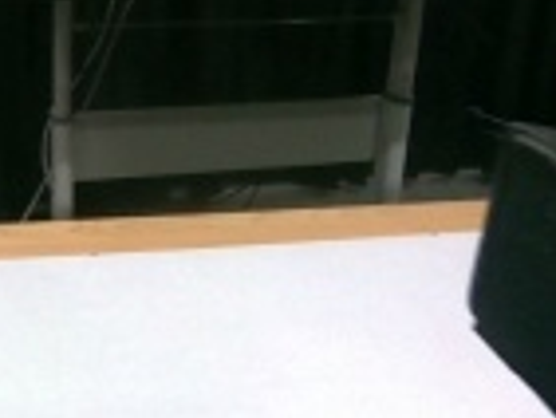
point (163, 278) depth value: 46.3 centimetres
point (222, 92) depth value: 242.3 centimetres
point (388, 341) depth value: 42.4 centimetres
